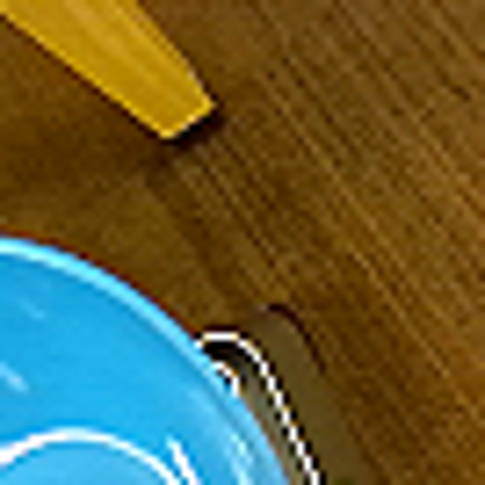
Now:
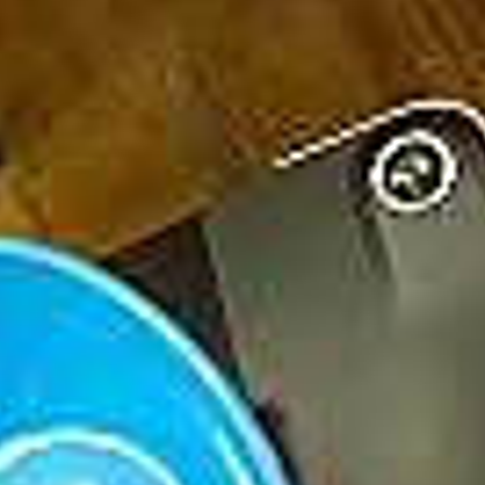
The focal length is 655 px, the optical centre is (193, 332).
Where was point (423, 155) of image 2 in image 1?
hidden
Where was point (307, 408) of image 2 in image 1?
out of view
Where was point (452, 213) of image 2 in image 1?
hidden
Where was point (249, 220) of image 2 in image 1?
hidden
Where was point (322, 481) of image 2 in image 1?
out of view
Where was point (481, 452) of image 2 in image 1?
out of view
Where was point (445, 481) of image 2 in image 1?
out of view
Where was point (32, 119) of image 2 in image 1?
out of view
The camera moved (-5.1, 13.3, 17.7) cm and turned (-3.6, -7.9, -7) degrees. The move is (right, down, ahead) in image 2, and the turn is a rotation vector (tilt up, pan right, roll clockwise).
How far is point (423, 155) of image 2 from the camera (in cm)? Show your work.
In image 1: hidden, so can't triangulate
Depth ~ 44.2 cm
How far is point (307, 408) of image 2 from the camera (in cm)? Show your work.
In image 1: out of view, so can't triangulate
Depth ~ 48.7 cm
